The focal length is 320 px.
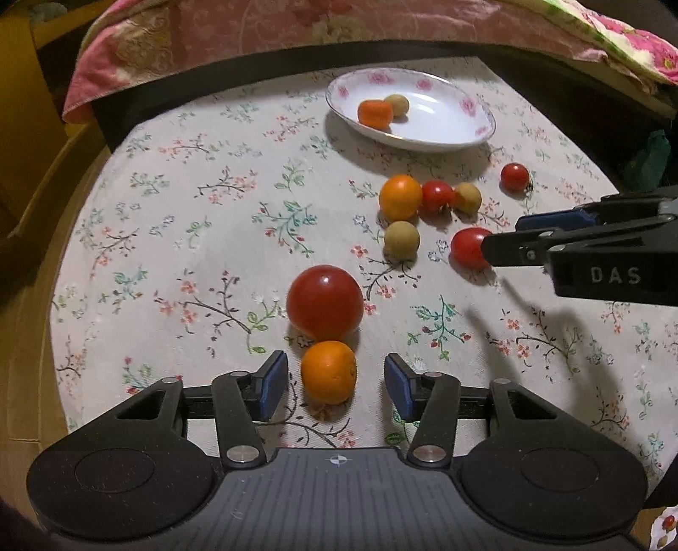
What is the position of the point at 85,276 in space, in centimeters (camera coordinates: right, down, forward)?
(-22.9, -1.0, 22.0)

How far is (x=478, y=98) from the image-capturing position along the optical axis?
1.212 ft

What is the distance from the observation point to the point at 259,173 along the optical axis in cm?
26.1

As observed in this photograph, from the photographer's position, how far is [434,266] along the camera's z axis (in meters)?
0.22

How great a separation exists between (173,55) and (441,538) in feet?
1.58

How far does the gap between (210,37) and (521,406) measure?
1.541 feet

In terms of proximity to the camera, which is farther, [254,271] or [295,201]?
[295,201]

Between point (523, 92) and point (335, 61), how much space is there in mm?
395

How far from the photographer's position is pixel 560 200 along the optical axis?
0.27 metres

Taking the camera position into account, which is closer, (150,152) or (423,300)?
(423,300)

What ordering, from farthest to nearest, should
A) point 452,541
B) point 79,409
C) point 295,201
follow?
point 295,201 > point 79,409 > point 452,541

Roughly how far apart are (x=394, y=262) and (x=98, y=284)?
22.6 cm

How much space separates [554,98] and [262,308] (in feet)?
2.42

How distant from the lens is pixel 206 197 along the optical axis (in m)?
0.24

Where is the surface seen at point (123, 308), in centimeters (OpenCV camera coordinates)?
(-14.9, 1.4, 18.4)

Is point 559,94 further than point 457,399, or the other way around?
point 559,94

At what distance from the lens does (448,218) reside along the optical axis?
24.4cm

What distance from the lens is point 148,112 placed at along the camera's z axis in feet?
1.07

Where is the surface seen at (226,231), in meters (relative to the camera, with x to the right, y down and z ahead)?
(-0.083, -0.042, 0.222)

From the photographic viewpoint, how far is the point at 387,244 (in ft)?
0.70

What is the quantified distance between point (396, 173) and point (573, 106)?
0.65 metres

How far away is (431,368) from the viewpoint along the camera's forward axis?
0.18m

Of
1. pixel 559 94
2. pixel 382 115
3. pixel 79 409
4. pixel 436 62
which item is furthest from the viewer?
pixel 559 94
